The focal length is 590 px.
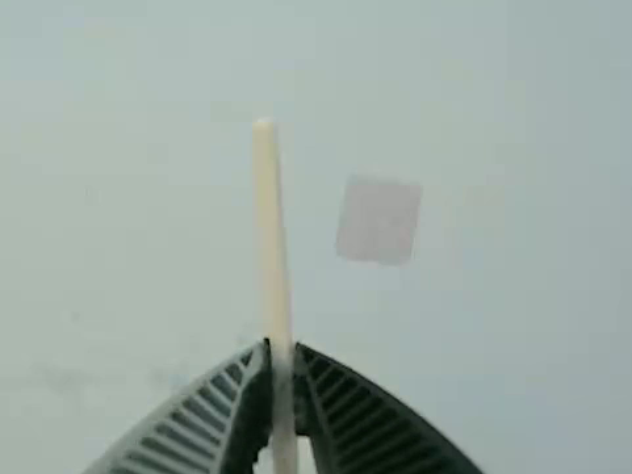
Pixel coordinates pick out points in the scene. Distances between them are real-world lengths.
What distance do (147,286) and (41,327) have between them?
0.063 metres

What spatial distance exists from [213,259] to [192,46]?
0.417ft

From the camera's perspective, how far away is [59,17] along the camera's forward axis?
33.5 centimetres

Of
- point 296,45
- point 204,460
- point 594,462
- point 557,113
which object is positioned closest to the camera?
point 204,460

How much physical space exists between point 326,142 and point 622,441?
0.345m

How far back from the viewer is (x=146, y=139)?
0.353 metres

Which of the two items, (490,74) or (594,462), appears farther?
(594,462)

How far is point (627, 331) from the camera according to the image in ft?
1.505

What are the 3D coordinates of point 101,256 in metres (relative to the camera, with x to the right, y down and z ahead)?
(-0.126, 0.012, 0.354)

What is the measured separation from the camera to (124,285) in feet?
1.179

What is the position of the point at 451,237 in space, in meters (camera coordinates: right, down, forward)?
(0.095, 0.000, 0.413)

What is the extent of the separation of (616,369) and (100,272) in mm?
390

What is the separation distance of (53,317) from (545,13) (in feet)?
1.220

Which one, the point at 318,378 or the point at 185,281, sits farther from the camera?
the point at 185,281

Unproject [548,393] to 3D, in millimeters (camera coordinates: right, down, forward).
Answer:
(179, 120, 450)

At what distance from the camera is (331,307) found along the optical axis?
39.7cm

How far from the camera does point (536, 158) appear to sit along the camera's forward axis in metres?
0.419

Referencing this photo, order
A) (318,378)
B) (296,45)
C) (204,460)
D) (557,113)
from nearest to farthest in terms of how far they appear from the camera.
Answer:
(204,460) → (318,378) → (296,45) → (557,113)

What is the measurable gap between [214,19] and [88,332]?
20.0 centimetres

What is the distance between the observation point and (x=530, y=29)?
0.404 meters

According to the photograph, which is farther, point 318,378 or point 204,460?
point 318,378

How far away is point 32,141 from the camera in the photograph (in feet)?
1.107

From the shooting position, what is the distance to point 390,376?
0.416 metres
